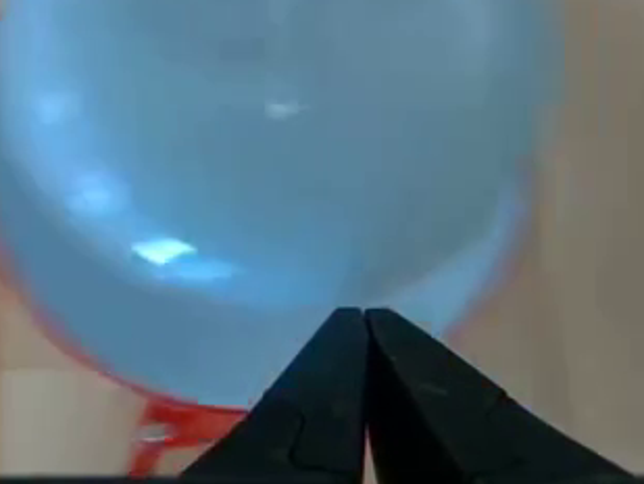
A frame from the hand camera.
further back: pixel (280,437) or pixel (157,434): pixel (157,434)
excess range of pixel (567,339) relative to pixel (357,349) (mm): 185
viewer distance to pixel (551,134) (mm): 282
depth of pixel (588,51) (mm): 287
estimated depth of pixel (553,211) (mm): 278
